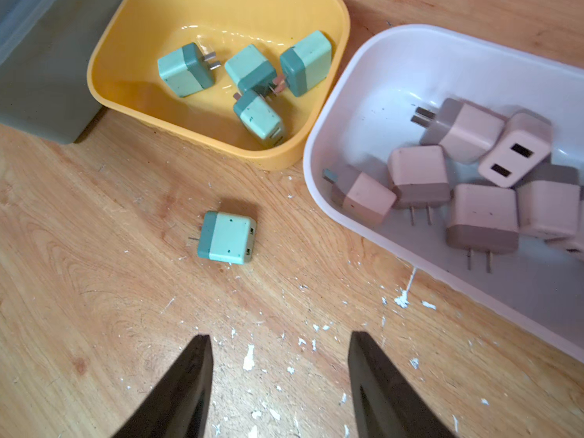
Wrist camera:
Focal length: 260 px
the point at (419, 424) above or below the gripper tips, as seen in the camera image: below
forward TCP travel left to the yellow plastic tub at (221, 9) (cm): 30
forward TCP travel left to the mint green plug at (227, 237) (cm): 13
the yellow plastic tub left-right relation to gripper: left
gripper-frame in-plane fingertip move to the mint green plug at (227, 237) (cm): 5 left; 5 down
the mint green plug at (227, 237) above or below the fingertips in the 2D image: above
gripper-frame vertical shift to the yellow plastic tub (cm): 13 up
